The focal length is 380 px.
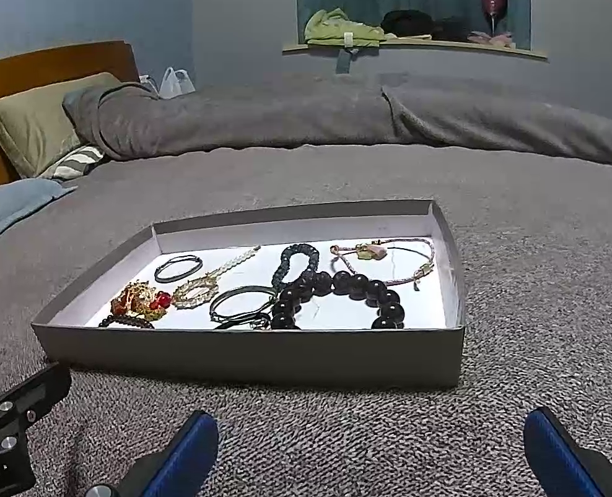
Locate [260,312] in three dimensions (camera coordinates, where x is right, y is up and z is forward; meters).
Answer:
(-0.031, -0.042, 0.254)

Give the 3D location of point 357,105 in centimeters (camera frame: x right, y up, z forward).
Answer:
(10.5, 32.9, 82.3)

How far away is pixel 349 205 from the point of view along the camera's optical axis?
340 millimetres

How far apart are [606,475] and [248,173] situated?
2.165 feet

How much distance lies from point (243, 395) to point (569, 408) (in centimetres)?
16.4

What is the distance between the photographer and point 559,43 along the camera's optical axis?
1696 millimetres

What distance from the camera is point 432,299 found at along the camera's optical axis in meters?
0.24

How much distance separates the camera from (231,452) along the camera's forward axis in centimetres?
14.9

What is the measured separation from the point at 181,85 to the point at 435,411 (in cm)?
239.9

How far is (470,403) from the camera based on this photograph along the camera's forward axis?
152mm

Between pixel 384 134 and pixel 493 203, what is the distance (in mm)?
422

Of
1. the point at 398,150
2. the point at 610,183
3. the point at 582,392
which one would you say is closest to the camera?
the point at 582,392

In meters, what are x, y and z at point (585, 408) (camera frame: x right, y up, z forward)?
(0.136, -0.075, 0.137)

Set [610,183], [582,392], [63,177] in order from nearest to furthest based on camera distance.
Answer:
[582,392] < [610,183] < [63,177]

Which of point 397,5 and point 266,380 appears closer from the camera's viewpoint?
point 266,380

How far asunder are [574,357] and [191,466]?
195mm

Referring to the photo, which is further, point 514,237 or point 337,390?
point 514,237

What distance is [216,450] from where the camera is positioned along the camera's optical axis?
103 mm

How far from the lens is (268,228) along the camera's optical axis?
36.3 cm

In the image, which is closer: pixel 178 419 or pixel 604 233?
pixel 178 419

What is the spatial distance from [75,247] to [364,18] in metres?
2.73

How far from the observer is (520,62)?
72.99 inches

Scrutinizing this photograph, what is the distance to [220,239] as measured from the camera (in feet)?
1.24
